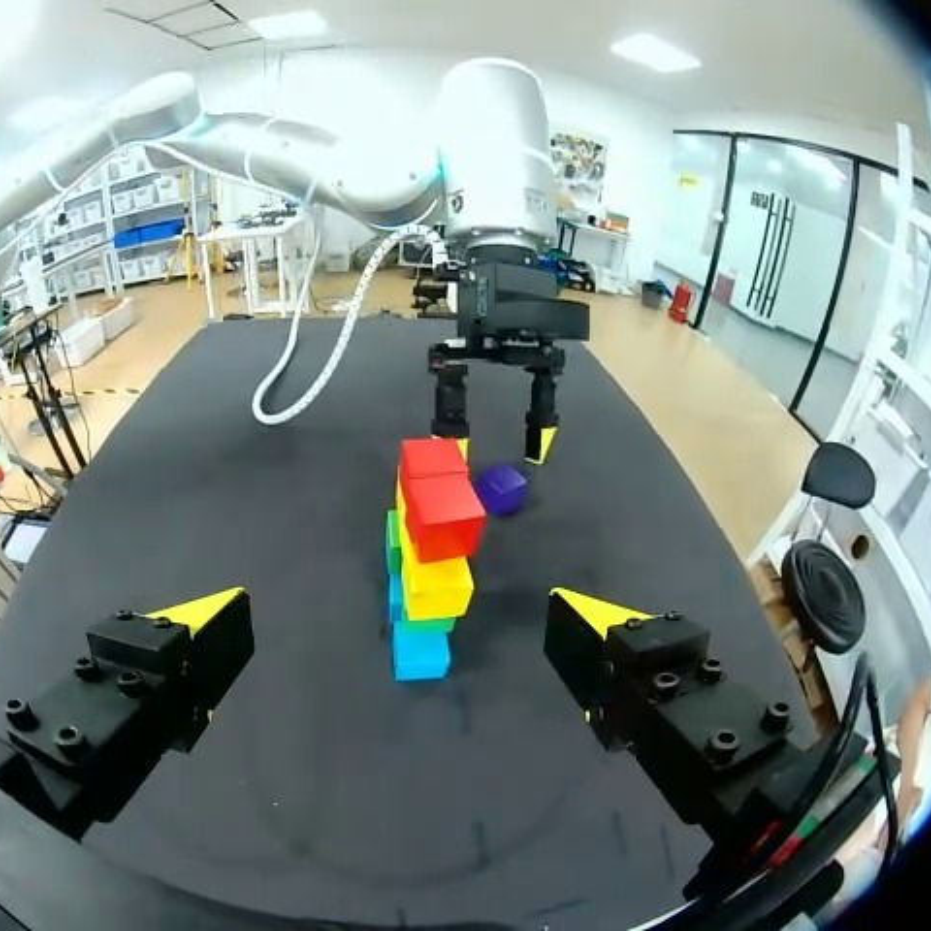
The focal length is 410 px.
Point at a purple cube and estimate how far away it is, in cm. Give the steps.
Location: (503, 485)
Edge pixels: (492, 466), (515, 513)
Size in the image = √((515 - 492)² + (513 - 466)²) = 52 px
True size ≈ 4.5 cm
Distance from the camera = focal length · true size / size in the image = 410 · 4.5 / 52 = 35.5 cm
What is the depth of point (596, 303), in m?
3.637
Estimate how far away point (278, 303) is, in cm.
273.1
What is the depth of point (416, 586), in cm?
19.2
